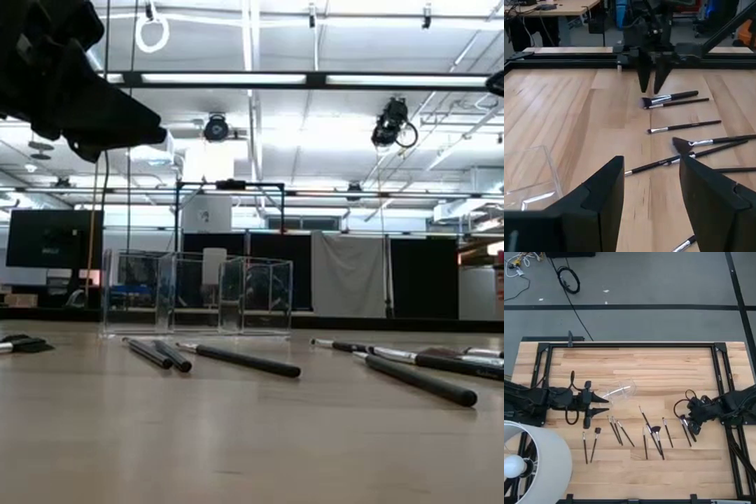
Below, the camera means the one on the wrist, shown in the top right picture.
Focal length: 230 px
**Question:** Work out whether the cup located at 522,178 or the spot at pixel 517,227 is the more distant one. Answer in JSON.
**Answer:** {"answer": "cup located at 522,178"}

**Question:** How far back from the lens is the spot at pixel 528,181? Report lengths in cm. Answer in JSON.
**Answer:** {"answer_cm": 32.0}

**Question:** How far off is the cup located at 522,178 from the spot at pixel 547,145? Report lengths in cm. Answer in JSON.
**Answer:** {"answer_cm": 7.2}

